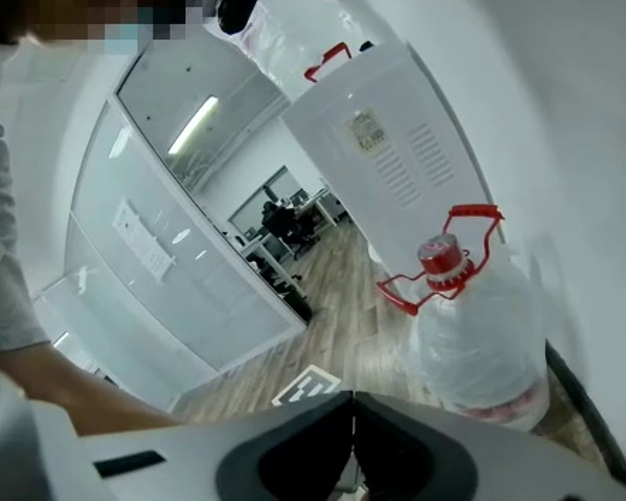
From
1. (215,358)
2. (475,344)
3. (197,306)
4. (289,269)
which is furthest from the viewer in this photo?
(289,269)

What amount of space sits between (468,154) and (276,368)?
152.9 cm

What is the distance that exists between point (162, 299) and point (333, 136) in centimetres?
204.3

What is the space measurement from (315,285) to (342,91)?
201.3cm

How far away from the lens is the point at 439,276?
10.25 inches

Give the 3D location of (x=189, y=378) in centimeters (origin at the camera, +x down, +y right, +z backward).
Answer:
(149.3, -161.0, -225.6)

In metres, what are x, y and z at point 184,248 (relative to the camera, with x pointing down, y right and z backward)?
(-0.039, -0.925, -1.500)

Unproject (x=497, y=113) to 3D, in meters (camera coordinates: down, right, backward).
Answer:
(-0.208, 0.242, -0.215)

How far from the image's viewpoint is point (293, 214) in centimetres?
400.4

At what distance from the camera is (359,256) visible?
2064mm

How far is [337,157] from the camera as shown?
412mm

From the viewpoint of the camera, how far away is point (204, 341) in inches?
73.20

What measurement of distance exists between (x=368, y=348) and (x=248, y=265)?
3.141 feet

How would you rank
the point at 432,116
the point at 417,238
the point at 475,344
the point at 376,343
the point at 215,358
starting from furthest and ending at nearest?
the point at 215,358 → the point at 376,343 → the point at 417,238 → the point at 432,116 → the point at 475,344

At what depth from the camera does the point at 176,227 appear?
4.764 ft

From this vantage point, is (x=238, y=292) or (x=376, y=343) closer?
(x=376, y=343)

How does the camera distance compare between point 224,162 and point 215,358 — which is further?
point 224,162

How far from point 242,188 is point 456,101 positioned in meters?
4.43

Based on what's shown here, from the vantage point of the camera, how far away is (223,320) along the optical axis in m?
1.69

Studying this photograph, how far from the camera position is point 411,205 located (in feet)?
1.35

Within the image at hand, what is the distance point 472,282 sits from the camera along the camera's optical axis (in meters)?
0.23

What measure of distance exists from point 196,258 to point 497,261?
168.4cm

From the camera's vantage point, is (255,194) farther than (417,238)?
Yes
